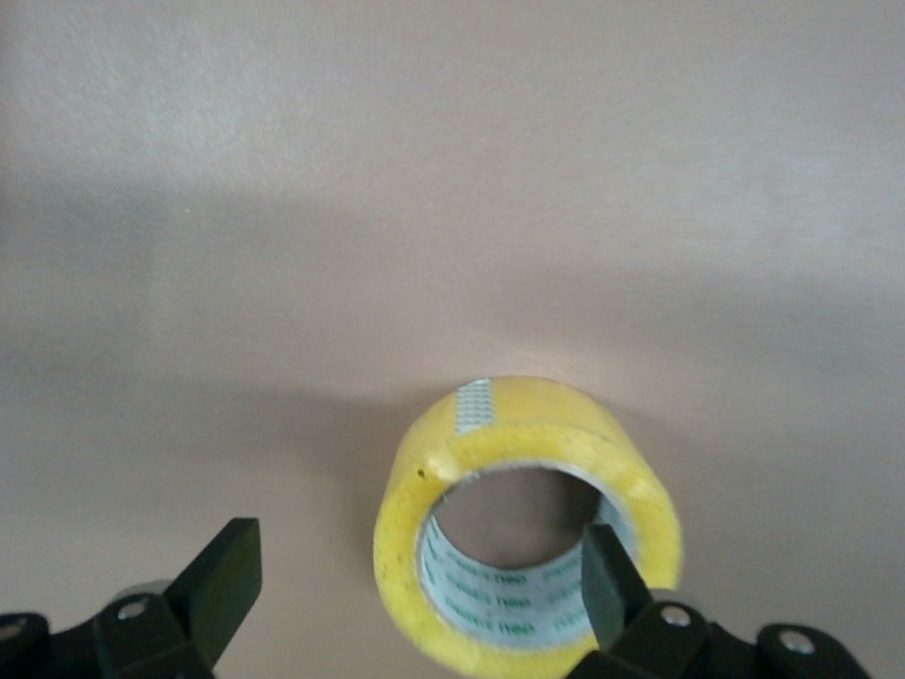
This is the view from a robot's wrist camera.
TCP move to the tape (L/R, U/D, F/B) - right by 3 cm / down by 5 cm / forward by 5 cm
